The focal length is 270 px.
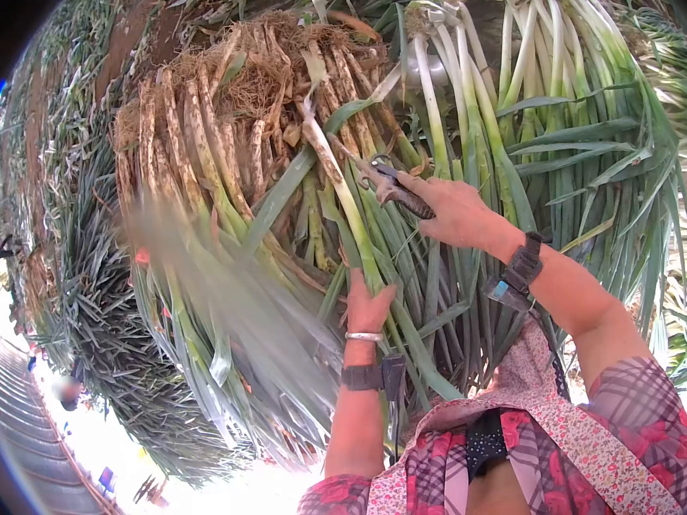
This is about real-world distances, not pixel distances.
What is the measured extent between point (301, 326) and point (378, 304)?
5.96 inches

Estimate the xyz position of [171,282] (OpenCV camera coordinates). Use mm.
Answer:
(-299, 40, 386)

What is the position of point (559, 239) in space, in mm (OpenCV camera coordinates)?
(412, -39, 383)

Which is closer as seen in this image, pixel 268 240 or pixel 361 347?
pixel 361 347

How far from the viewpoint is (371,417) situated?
331 millimetres

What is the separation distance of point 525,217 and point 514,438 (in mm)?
380

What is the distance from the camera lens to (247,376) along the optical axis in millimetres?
436

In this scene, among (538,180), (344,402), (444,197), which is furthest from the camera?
(538,180)

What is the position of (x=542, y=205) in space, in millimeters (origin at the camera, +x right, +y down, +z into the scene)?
(402, -112, 422)

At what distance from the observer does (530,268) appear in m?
0.244

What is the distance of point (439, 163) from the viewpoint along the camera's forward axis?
459 millimetres

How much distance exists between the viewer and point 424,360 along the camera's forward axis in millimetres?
400

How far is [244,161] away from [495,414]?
1.782 feet

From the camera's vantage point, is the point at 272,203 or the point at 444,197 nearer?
the point at 444,197

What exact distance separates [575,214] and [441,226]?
0.318m

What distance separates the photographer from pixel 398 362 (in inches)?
13.79

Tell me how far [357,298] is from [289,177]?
9.07 inches

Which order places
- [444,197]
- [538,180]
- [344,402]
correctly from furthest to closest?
[538,180] > [344,402] > [444,197]

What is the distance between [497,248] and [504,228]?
0.027 meters

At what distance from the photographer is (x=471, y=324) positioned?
0.502m

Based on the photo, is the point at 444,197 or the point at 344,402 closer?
the point at 444,197

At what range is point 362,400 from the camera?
1.097ft

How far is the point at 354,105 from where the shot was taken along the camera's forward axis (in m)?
0.407
